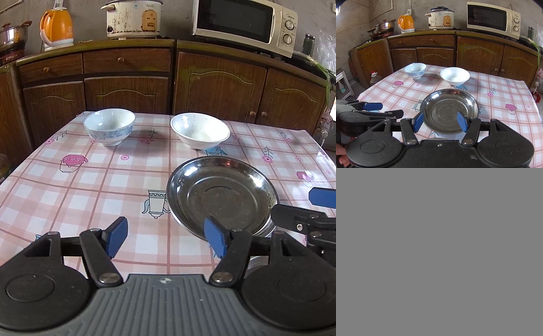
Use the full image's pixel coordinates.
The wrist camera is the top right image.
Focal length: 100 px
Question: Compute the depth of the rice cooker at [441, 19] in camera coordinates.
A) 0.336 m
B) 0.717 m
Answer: B)

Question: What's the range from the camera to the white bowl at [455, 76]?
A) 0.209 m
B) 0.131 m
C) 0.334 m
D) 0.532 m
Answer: D)

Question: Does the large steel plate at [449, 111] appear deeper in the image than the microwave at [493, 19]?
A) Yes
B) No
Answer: B)

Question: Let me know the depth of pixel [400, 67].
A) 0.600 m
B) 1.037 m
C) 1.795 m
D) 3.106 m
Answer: B)

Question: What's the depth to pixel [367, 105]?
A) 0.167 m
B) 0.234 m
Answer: A)

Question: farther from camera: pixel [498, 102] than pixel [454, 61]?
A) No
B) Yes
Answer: A)

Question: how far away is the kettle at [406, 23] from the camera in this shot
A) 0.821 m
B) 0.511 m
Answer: A)

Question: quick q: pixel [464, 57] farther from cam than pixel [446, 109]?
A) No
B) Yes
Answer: B)

